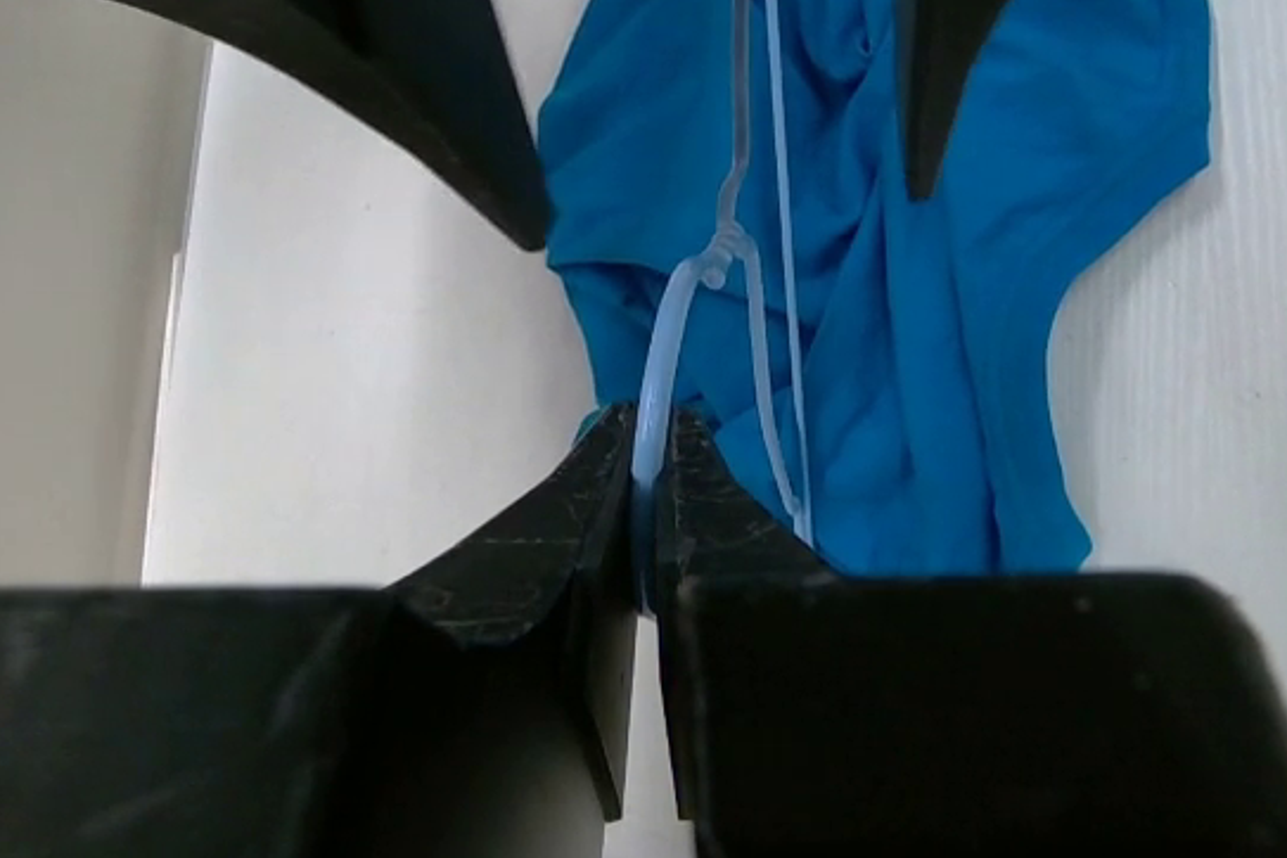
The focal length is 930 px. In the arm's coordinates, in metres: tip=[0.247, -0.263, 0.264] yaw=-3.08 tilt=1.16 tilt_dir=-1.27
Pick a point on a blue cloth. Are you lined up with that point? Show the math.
Blue cloth: pixel (927, 299)
Going straight down, the gripper lands at: (946, 473)
Error right in the image: about -0.002 m
Error up in the image: about 0.063 m
Image right, in the arm's axes = (cos(yaw), sin(yaw)) = (cos(-3.08), sin(-3.08)) = (-0.998, -0.062)
Image up, in the arm's axes = (-sin(yaw), cos(yaw)) = (0.062, -0.998)
Move = error right * image right + error up * image up = -0.002 * (-0.998, -0.062) + 0.063 * (0.062, -0.998) = (0.006, -0.063) m
New position = tip + move = (0.247, -0.263) + (0.006, -0.063) = (0.253, -0.326) m
Distance to move = sqrt(0.006^2 + (-0.063)^2) = 0.063 m
Lined up (within 0.02 m)? 0.063 >= 0.02, so no
